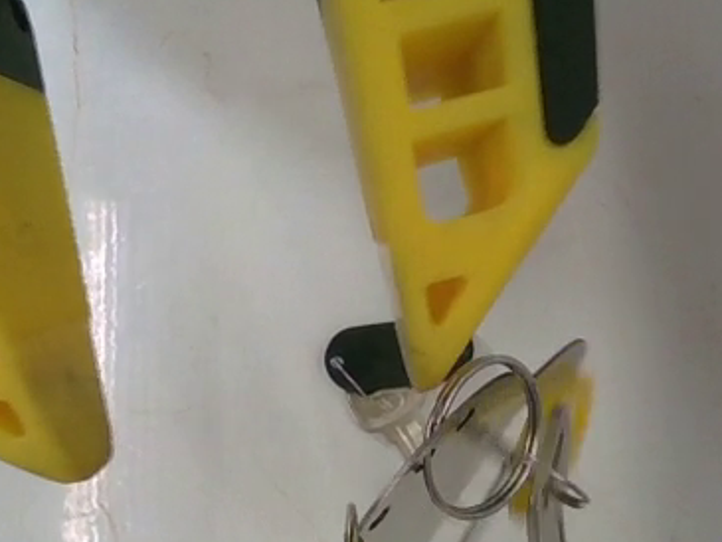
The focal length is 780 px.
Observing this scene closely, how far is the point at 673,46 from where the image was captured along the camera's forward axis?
11.17 inches

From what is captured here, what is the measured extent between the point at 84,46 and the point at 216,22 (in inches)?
2.02

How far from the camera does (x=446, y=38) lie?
8.3 cm

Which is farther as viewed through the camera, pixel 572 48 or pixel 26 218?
pixel 26 218

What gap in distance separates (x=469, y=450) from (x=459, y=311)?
0.535 ft

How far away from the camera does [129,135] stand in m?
0.284

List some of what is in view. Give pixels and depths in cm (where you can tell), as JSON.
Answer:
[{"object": "black-headed key", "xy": [366, 359], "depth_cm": 25.2}, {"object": "yellow-headed key", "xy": [576, 406], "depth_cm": 24.9}, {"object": "keyring", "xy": [473, 432]}]

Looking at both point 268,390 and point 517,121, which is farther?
point 268,390

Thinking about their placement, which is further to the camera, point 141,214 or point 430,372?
point 141,214

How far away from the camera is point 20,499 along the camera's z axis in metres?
0.248

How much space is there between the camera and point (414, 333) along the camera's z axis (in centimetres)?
9.3

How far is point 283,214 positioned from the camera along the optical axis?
0.272 metres

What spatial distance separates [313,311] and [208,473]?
63 millimetres

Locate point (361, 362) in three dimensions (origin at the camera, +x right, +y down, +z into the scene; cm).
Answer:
(0.0, 3.0, 25.1)

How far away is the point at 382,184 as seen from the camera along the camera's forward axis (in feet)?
0.279

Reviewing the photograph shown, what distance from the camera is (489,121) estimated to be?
8.4cm

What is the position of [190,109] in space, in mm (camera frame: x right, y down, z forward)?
(-62, -58, 286)

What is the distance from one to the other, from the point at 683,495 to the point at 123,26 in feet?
0.842
